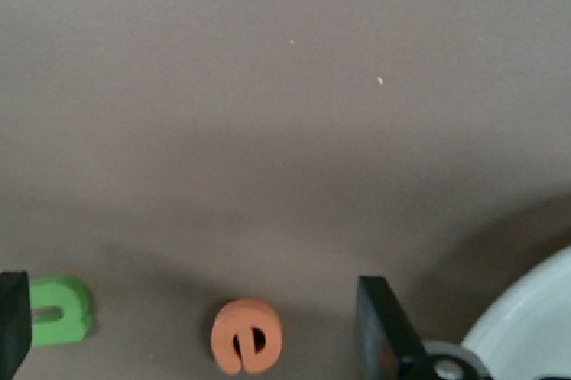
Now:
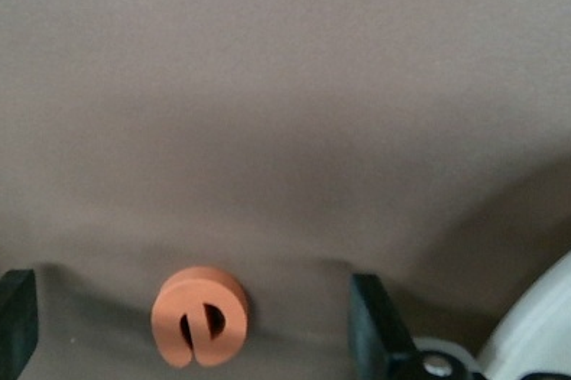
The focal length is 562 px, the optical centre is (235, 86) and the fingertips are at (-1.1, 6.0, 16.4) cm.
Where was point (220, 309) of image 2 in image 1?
[262, 331]
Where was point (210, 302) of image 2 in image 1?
[254, 326]
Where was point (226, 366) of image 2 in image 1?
[267, 373]
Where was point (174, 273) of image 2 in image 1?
[226, 303]
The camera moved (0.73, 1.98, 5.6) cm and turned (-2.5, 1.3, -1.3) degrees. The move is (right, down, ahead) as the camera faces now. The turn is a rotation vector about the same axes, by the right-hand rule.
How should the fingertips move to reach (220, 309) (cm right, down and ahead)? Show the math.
Same point in image 1: (262, 331)
Lens distortion: small
With the camera's turn undone = (262, 331) rotated by (2.5, -1.3, 1.3) degrees = (244, 303)
Parallax in x = 244 − 220 = 24 px
Pixels from centre = 244 − 235 = 9 px
Depth = (focal length × move right − pixels from centre × move ahead) / parallax = (562 × 0.73 − 9 × 5.6) / 24 = (410.26 − 50.4) / 24 = 359.86 / 24 = 15.0 cm
Right of the camera = (x − centre x) × depth / focal length = (220 − 235) × 15.0 / 562 = -0.4 cm
Down from the camera = (y − centre y) × depth / focal length = (309 − 86) × 15.0 / 562 = 6.0 cm
From the fingertips = (right, down, depth) − fingertips = (-0.4, 6.0, 15.0) − (-1.1, 6.0, 16.4) = (0.7, 0.0, -1.4) cm
Between the fingers? yes
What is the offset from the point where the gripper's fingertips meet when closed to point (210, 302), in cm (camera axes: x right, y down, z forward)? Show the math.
Same point in image 1: (254, 326)
Lens distortion: small
With the camera's turn undone = (254, 326) rotated by (2.5, -1.3, 1.3) degrees = (236, 298)
Parallax in x = 236 − 210 = 26 px
Pixels from centre = 236 − 235 = 1 px
Depth = (focal length × move right − pixels from centre × move ahead) / parallax = (562 × 0.73 − 1 × 5.6) / 26 = (410.26 − 5.6) / 26 = 404.66 / 26 = 15.6 cm
Right of the camera = (x − centre x) × depth / focal length = (210 − 235) × 15.6 / 562 = -0.7 cm
Down from the camera = (y − centre y) × depth / focal length = (302 − 86) × 15.6 / 562 = 6.0 cm
From the fingertips = (right, down, depth) − fingertips = (-0.7, 6.0, 15.6) − (-1.1, 6.0, 16.4) = (0.4, 0.0, -0.8) cm
Between the fingers? yes
